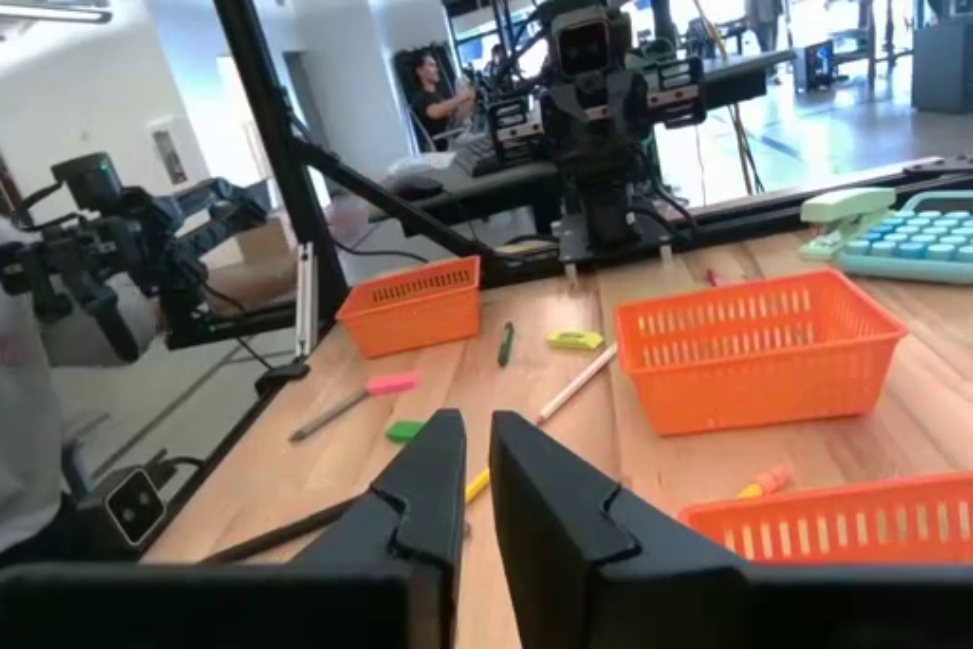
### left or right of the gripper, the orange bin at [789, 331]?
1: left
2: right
2: right

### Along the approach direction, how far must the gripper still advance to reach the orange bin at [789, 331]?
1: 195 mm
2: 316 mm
2: 316 mm

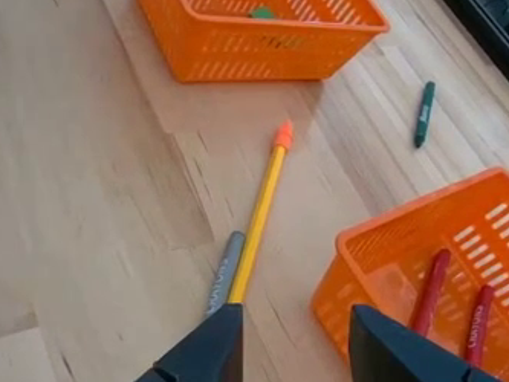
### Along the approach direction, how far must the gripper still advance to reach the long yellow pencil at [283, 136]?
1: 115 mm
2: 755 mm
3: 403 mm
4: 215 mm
4: 215 mm

